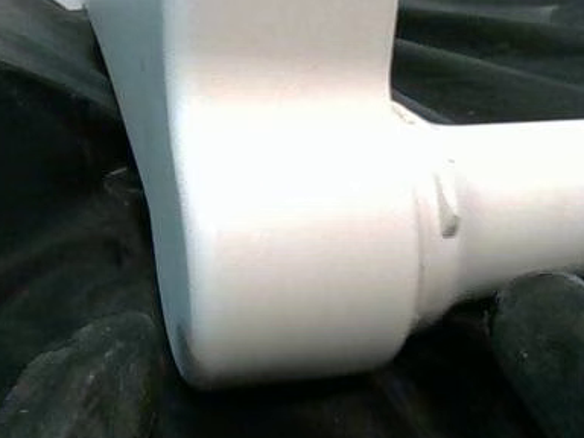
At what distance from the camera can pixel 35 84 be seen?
149 millimetres

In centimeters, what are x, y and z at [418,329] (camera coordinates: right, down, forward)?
(2.1, 1.8, 10.3)

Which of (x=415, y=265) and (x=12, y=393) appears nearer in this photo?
(x=12, y=393)

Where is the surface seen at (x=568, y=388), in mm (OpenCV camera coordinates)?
(36, 22, 80)

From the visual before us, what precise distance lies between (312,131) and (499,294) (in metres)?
0.04

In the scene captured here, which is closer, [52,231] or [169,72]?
[169,72]

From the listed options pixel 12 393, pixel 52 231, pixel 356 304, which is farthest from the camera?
pixel 52 231

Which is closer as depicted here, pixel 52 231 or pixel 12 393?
pixel 12 393

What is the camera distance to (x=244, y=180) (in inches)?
3.53

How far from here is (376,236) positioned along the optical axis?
95 millimetres

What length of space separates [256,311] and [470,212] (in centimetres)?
3.9

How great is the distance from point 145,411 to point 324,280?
3.2 cm

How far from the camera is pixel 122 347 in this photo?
8.0 centimetres

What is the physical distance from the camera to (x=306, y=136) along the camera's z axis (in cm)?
9.1

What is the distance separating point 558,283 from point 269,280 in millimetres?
42

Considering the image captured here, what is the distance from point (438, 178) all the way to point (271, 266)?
30 mm

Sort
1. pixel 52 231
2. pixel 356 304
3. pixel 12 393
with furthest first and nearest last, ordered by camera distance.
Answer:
1. pixel 52 231
2. pixel 356 304
3. pixel 12 393

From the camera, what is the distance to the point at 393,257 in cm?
9.6

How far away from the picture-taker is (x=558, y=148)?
0.11 meters

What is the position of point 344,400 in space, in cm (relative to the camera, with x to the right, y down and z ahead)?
(0.8, 2.9, 10.0)

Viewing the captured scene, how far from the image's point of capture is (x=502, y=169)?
10.4 cm

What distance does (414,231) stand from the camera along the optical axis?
95 millimetres
